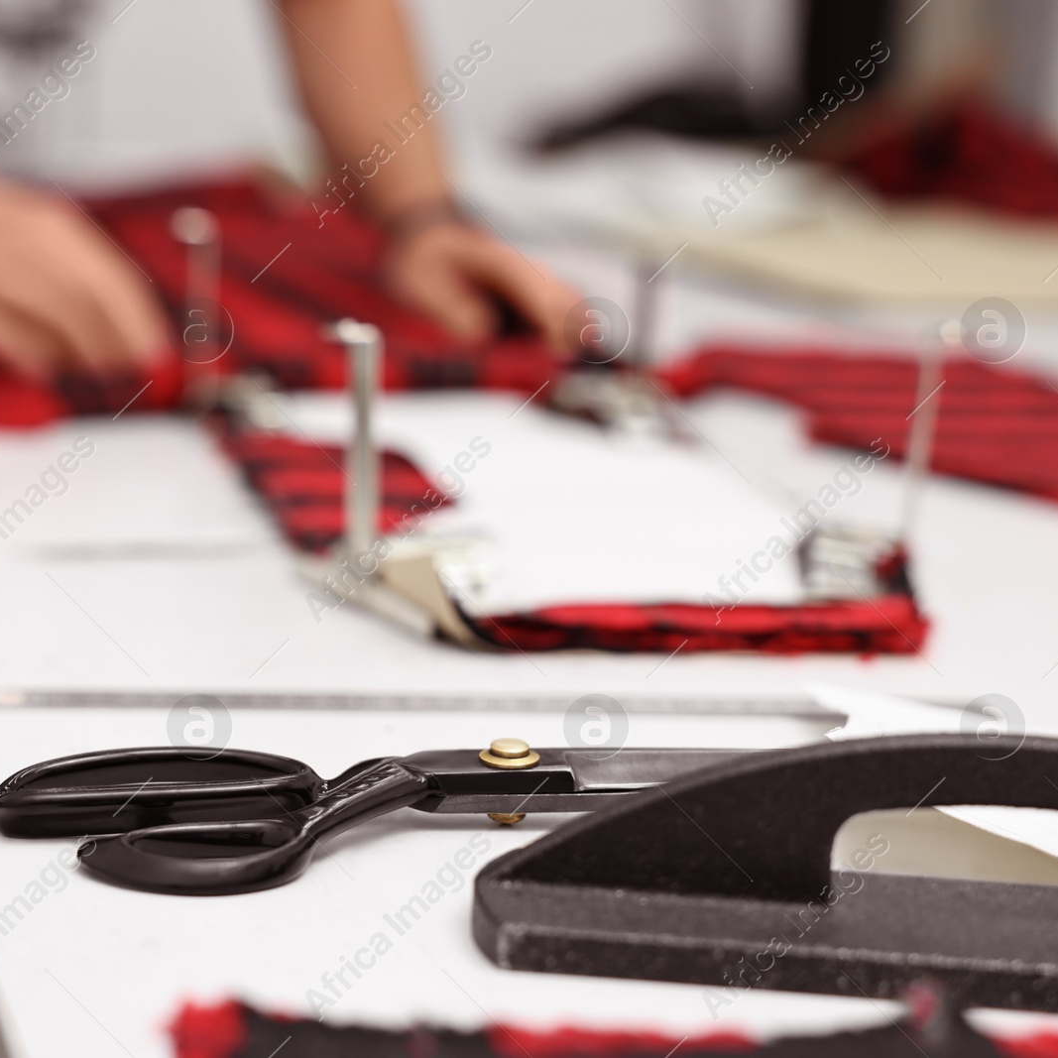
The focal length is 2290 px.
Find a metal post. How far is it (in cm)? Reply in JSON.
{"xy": [361, 436], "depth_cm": 87.8}
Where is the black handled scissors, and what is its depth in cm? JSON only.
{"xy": [292, 803], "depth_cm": 66.6}
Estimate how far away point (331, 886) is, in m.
0.654
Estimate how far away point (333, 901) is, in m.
0.647
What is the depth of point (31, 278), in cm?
112.9
